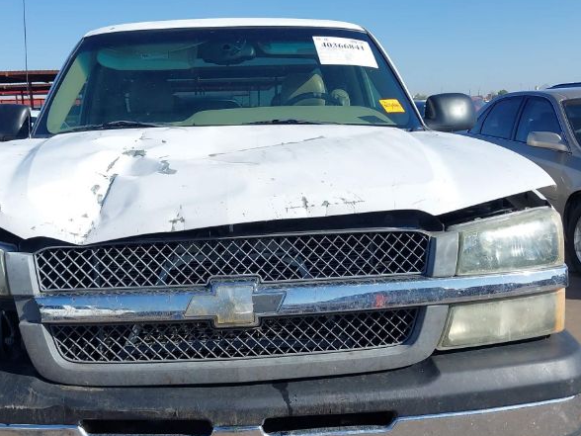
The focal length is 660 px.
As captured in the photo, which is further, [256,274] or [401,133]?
[401,133]

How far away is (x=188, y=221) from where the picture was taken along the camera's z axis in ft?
6.19

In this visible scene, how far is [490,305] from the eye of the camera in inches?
80.6

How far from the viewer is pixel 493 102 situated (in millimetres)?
8454

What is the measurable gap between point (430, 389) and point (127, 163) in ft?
4.01

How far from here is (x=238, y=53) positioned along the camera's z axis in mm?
3652

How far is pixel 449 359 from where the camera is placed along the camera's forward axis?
201 centimetres

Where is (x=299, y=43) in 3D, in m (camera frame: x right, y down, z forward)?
(0.05, -0.95, 3.70)

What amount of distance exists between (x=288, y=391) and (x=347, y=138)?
3.67 feet

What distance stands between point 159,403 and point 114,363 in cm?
20

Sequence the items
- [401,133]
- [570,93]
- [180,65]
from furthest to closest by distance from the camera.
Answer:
[570,93] → [180,65] → [401,133]

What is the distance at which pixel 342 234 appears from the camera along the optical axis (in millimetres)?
1996

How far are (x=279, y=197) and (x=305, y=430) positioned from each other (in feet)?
2.22

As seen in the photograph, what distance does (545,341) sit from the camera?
214 cm

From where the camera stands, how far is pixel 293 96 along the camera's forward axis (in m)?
3.50

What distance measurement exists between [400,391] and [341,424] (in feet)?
0.64

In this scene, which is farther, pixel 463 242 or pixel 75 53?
pixel 75 53

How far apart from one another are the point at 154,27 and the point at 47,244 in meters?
2.20

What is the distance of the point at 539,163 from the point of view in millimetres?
6913

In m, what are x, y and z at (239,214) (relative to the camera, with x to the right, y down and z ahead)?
(-0.15, -0.01, 1.90)

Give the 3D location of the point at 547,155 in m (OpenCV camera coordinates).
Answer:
(2.60, -0.62, 6.99)

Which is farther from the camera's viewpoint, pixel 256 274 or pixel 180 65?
pixel 180 65

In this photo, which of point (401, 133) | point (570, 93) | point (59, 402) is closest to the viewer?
point (59, 402)
